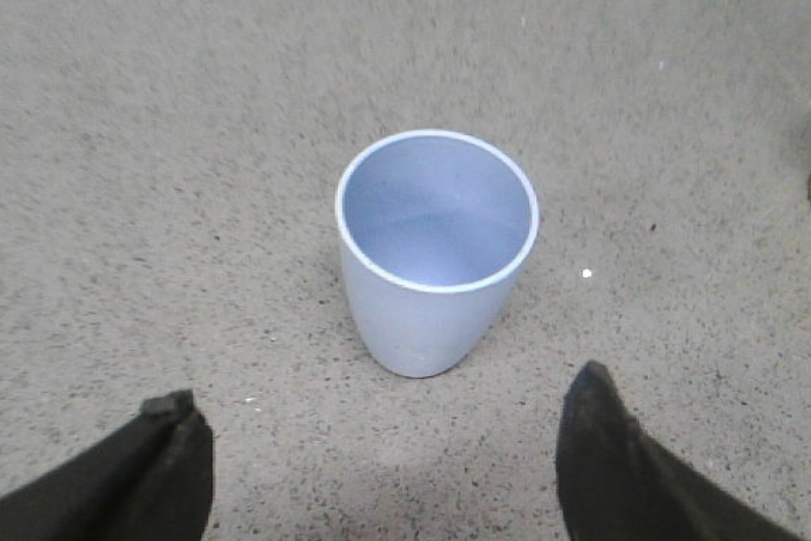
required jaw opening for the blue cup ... 7 cm
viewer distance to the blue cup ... 32 cm
